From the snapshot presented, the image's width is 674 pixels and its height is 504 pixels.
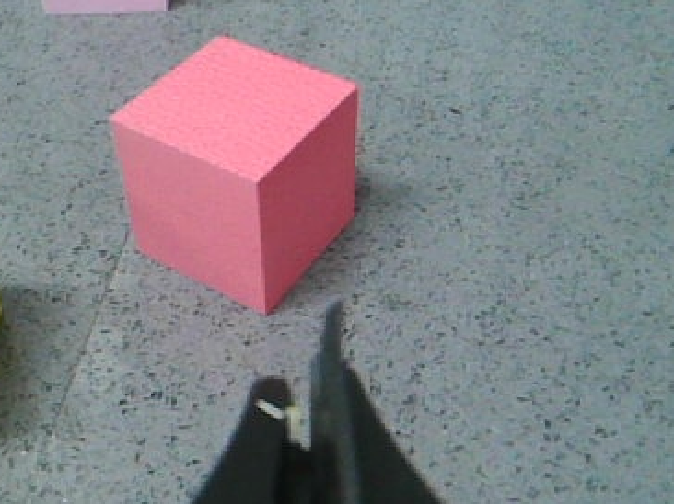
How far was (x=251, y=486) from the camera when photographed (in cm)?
8.7

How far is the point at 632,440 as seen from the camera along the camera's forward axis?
0.28 meters

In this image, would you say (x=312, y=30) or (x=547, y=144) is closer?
(x=547, y=144)

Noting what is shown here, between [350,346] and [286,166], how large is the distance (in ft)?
0.22

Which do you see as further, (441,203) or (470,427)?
(441,203)

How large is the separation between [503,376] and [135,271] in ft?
0.44

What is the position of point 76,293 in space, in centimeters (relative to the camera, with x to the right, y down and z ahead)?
(-9.2, 1.5, 31.9)

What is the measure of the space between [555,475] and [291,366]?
3.39 inches

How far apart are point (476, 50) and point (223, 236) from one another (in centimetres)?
19.4

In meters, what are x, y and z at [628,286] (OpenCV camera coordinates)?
(0.102, 0.012, 0.326)

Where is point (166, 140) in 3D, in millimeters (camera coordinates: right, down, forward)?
(-54, -35, 283)

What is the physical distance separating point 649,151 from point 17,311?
0.26 metres

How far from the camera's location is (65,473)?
26.9 cm

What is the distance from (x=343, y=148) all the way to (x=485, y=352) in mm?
84

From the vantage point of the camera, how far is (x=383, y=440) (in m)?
0.10

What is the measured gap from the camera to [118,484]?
0.27 meters

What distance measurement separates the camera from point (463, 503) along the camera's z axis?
0.27 meters

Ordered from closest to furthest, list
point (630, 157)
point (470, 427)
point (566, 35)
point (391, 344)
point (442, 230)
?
point (470, 427), point (391, 344), point (442, 230), point (630, 157), point (566, 35)

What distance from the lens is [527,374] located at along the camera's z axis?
29.8 cm

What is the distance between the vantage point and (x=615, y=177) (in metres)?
0.37

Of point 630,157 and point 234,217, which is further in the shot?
point 630,157

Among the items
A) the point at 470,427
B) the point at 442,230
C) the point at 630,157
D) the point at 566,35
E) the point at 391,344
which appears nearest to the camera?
the point at 470,427

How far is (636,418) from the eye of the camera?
0.29 m
